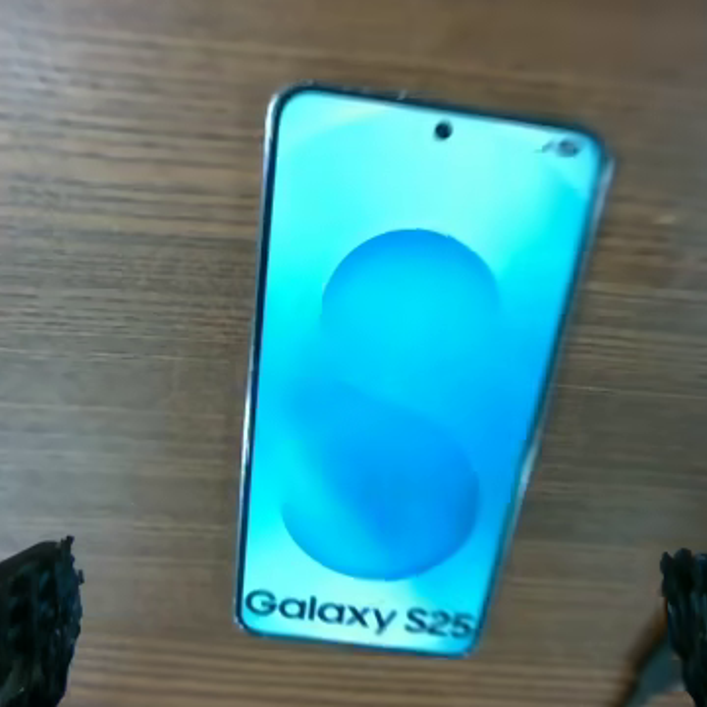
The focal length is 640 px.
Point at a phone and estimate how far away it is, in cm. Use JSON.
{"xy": [431, 199], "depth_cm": 13.4}
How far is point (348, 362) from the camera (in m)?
0.147
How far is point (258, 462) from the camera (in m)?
0.158
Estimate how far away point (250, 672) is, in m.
0.195
